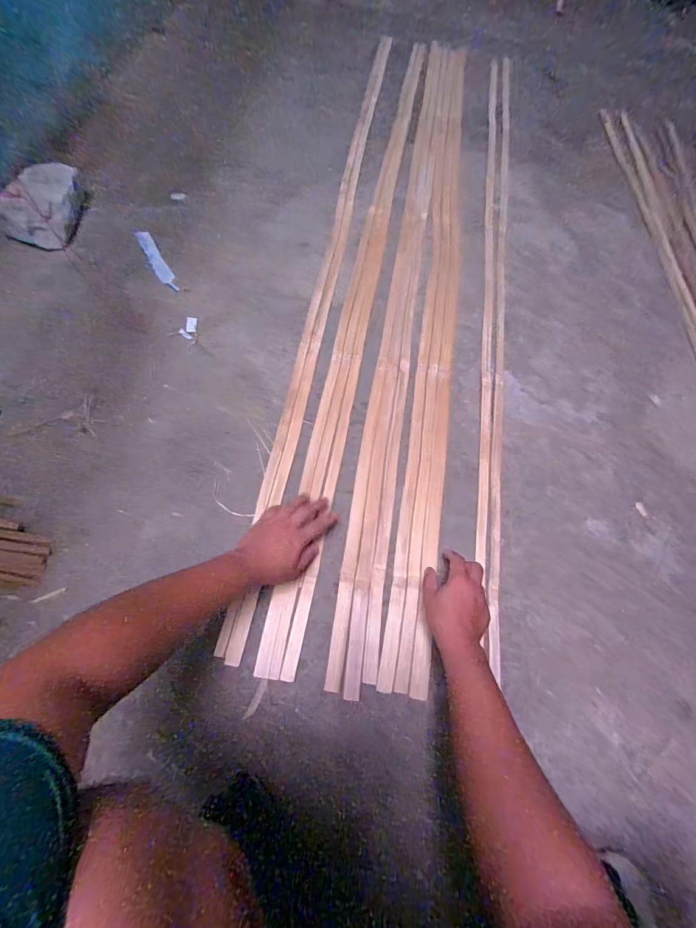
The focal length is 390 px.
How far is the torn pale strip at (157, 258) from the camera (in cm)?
86.1
